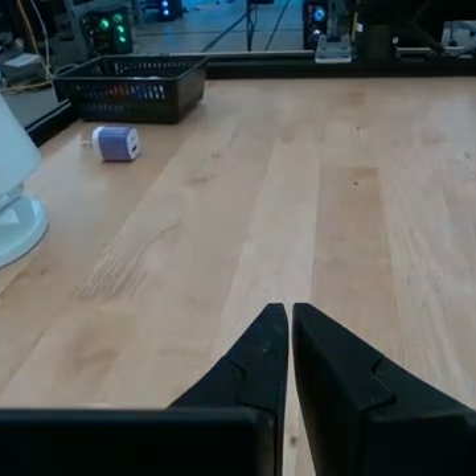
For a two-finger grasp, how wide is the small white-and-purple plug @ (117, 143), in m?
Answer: 0.044 metres
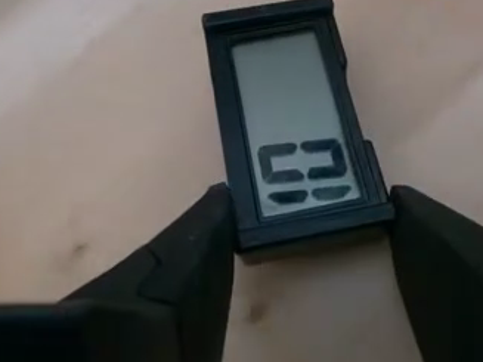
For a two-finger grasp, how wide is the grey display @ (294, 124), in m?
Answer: 0.030 metres
